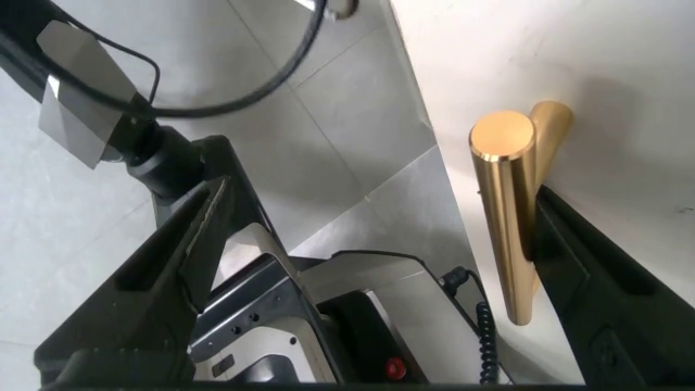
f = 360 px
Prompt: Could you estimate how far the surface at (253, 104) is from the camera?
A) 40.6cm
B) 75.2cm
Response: B

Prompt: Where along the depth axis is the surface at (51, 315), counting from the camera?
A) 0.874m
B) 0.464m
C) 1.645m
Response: A

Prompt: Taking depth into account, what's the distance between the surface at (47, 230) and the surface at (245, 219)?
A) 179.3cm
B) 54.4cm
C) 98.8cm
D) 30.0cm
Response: B

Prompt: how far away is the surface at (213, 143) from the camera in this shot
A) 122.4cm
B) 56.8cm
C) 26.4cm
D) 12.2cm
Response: B

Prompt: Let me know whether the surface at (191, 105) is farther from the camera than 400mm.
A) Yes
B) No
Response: A

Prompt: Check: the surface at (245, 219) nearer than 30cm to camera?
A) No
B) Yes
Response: A

